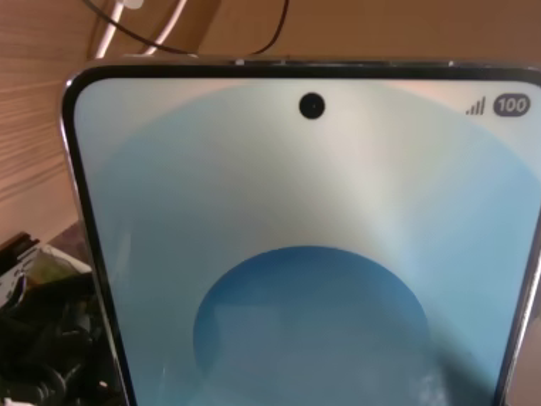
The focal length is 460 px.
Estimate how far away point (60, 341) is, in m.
0.473
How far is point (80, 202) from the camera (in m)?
0.069
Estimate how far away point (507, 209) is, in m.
0.068
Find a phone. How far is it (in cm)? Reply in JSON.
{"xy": [320, 198], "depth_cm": 6.8}
